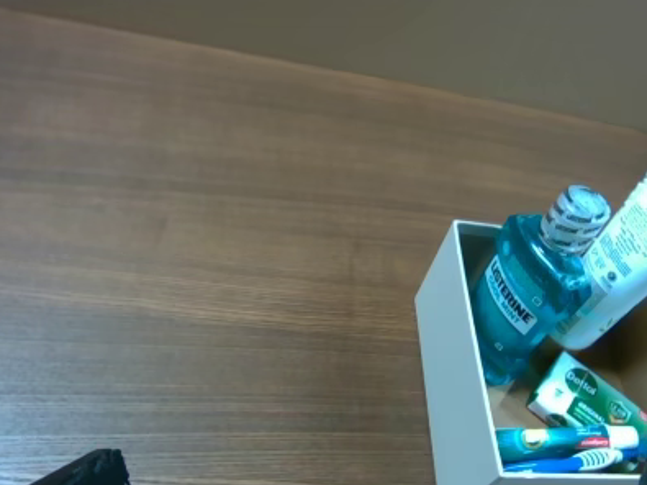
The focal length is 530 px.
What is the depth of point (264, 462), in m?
0.35
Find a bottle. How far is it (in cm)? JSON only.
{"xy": [533, 289], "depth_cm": 34.6}
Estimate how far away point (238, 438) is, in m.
0.36
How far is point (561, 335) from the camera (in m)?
0.42
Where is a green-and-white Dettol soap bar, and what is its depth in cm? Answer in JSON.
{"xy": [575, 400], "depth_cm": 40.5}
